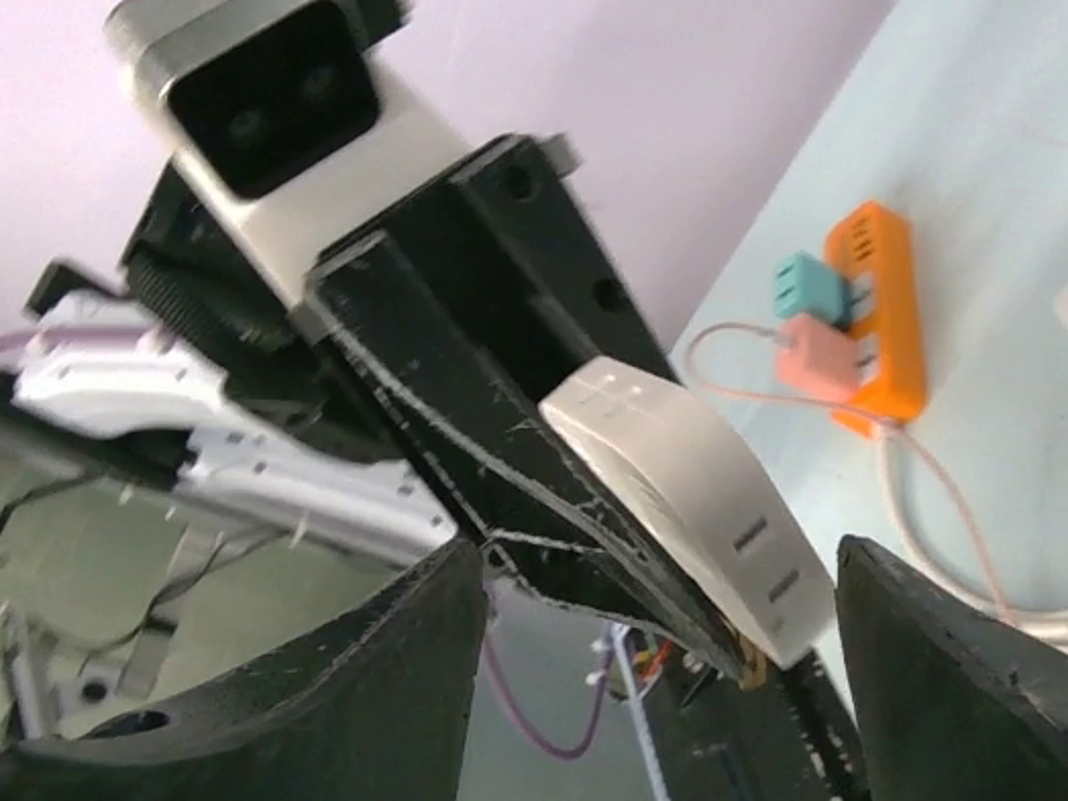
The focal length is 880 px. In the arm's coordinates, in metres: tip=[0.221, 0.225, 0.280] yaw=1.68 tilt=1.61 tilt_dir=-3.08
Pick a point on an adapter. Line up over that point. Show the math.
Adapter: pixel (659, 447)
Going straight down, the gripper lands at: (723, 580)
Gap right in the image ≈ 0.013 m (as if seen from straight overhead; perspective puts the point's pixel left of the landing spot)
Gap up in the image ≈ 0.010 m
Image right, in the arm's axes = (cos(yaw), sin(yaw)) = (cos(1.68), sin(1.68)) = (-0.109, 0.994)
Image up, in the arm's axes = (-sin(yaw), cos(yaw)) = (-0.994, -0.109)
Move = gap right × image right + gap up × image up = 0.013 × (-0.109, 0.994) + 0.010 × (-0.994, -0.109) = (-0.011, 0.012) m
New position = tip + move = (0.221, 0.225) + (-0.011, 0.012) = (0.210, 0.237) m
Distance to move = √((-0.011)² + 0.012²) = 0.016 m
Lined up before moving (within 0.02 m)? 0.016 < 0.02, so yes
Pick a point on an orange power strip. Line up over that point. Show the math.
Orange power strip: pixel (869, 253)
Going straight down, the gripper lands at: (723, 580)
Gap right in the image ≈ -0.083 m (as if seen from straight overhead; perspective puts the point's pixel right of the landing spot)
Gap up in the image ≈ 0.379 m
Image right, in the arm's axes = (cos(yaw), sin(yaw)) = (cos(1.68), sin(1.68)) = (-0.109, 0.994)
Image up, in the arm's axes = (-sin(yaw), cos(yaw)) = (-0.994, -0.109)
Move = gap right × image right + gap up × image up = -0.083 × (-0.109, 0.994) + 0.379 × (-0.994, -0.109) = (-0.368, -0.124) m
New position = tip + move = (0.221, 0.225) + (-0.368, -0.124) = (-0.147, 0.101) m
Distance to move = √((-0.368)² + (-0.124)²) = 0.388 m
Lined up before moving (within 0.02 m)? 0.388 ≥ 0.02, so no
